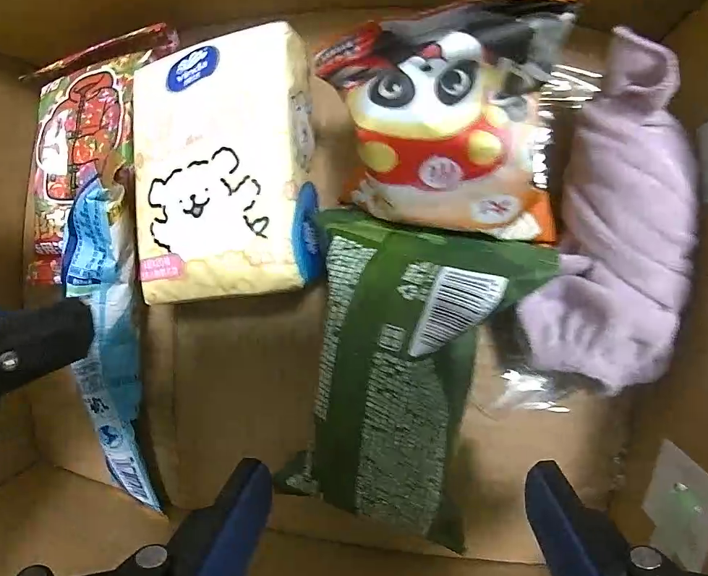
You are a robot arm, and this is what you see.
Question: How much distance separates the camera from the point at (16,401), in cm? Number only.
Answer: 18.0

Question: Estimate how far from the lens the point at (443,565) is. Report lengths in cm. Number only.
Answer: 15.6

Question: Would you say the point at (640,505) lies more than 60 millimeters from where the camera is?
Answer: yes

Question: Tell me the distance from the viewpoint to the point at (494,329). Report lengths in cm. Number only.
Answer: 14.0

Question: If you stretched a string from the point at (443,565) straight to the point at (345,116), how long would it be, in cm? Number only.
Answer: 17.9

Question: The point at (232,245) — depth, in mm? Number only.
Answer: 110

